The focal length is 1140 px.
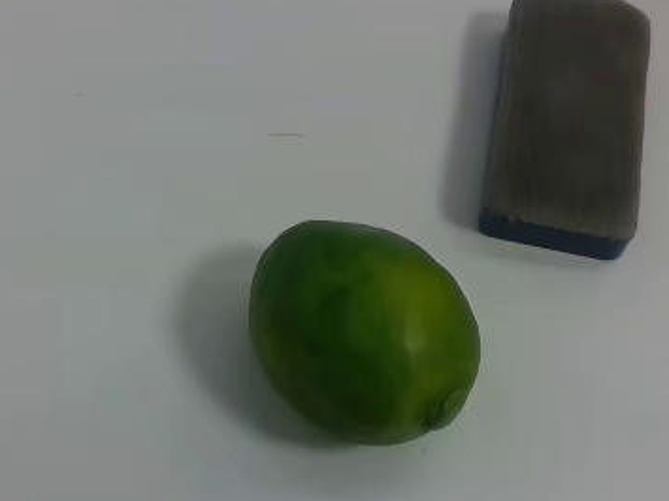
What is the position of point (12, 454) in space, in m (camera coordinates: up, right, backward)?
(-0.048, -0.075, -0.266)

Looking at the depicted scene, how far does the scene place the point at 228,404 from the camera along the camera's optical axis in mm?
277

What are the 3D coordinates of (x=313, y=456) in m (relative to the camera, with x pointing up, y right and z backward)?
(-0.049, -0.005, -0.274)

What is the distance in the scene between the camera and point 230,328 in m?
0.29

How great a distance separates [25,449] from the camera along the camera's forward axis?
26.7 cm

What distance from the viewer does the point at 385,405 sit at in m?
0.24

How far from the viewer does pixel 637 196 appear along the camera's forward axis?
306mm

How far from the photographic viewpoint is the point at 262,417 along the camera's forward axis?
0.907 feet

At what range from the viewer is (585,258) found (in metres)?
0.31

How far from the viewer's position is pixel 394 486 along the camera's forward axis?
273 millimetres

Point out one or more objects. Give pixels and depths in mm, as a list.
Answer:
- lemon [368,332]: 243 mm
